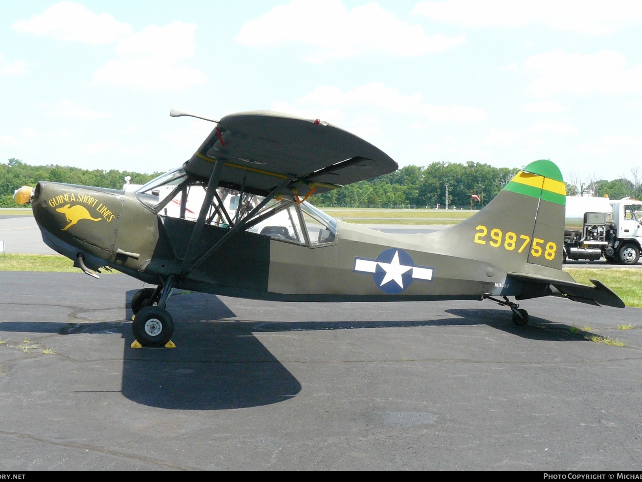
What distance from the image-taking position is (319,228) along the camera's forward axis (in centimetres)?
849

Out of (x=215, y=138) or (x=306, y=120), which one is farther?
(x=215, y=138)

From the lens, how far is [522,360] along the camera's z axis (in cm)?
713

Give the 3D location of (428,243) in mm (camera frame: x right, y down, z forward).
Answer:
(1816, 46, 9159)

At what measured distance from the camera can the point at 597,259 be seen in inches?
861

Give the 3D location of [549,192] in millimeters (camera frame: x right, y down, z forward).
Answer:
(3977, -844, 9474)

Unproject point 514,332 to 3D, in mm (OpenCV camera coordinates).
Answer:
(3159, 1490, 8871)

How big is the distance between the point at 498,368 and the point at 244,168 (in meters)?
4.15

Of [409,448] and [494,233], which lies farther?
[494,233]

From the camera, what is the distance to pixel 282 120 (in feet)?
16.4

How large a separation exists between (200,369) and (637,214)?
22576 mm

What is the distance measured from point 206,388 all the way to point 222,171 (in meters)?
3.21

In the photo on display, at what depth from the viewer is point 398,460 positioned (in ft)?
13.2

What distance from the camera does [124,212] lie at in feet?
25.0

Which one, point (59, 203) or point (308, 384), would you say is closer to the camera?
point (308, 384)

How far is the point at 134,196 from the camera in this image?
7809 mm

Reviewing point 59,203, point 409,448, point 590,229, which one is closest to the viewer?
point 409,448

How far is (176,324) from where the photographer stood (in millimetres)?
8724

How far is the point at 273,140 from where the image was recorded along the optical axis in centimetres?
576

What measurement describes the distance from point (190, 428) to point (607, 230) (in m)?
22.6

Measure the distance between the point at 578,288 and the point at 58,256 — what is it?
1630 cm

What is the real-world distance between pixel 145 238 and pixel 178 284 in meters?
0.80

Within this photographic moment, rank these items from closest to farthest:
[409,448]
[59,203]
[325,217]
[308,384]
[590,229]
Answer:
[409,448] → [308,384] → [59,203] → [325,217] → [590,229]
